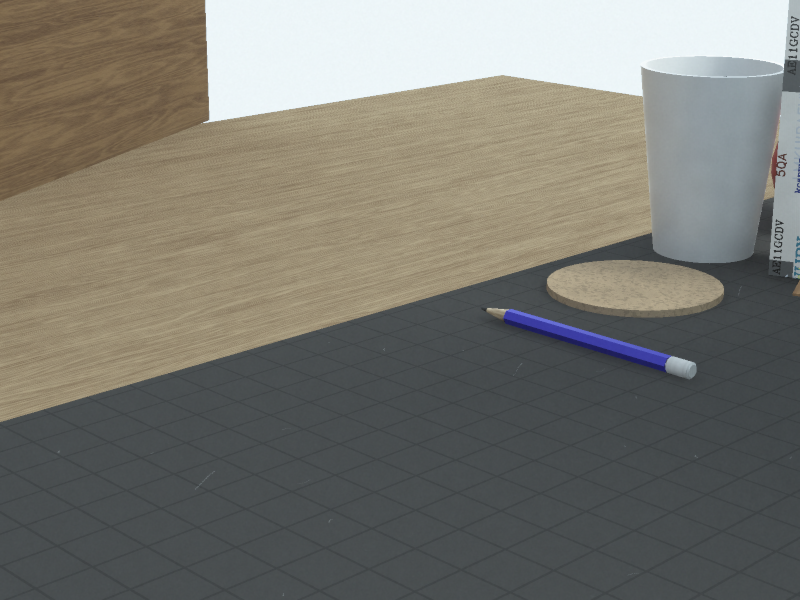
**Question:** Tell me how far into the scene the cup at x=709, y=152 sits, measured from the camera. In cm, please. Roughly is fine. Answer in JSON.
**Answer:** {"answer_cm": 89}

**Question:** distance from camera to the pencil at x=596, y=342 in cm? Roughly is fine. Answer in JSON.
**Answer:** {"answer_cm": 76}

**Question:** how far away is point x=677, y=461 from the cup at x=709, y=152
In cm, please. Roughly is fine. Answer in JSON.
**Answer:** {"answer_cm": 30}

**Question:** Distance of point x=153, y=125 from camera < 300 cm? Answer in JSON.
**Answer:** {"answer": false}

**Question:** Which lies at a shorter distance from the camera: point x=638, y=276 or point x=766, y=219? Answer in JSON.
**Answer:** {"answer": "point x=638, y=276"}

